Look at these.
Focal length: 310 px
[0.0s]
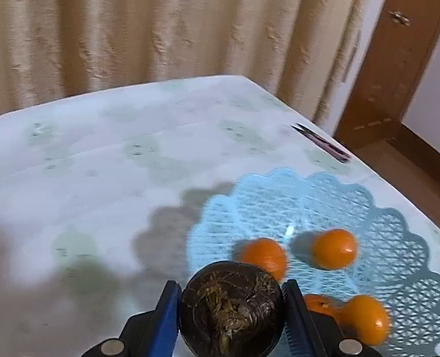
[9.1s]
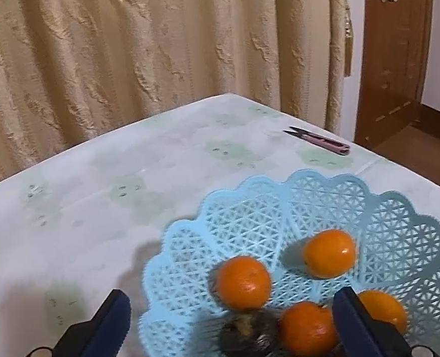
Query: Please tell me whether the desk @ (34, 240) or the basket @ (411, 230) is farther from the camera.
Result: Measured from the camera, the farther of the desk @ (34, 240) and the basket @ (411, 230) is the desk.
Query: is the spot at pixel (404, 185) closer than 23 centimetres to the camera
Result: no
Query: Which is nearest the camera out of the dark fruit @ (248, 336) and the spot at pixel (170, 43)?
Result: In the depth comparison of the dark fruit @ (248, 336) and the spot at pixel (170, 43), the closer one is the dark fruit @ (248, 336).
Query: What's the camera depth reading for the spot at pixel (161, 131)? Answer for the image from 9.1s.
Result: The camera is separated from the spot at pixel (161, 131) by 46.8 centimetres.
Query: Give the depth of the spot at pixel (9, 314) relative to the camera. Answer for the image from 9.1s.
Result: The spot at pixel (9, 314) is at a depth of 21.8 centimetres.
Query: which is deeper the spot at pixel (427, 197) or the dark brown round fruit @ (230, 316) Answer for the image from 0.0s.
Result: Of the spot at pixel (427, 197) and the dark brown round fruit @ (230, 316), the more distant from the viewpoint is the spot at pixel (427, 197).
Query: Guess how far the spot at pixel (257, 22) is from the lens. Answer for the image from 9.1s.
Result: The spot at pixel (257, 22) appears at a camera distance of 75.0 centimetres.
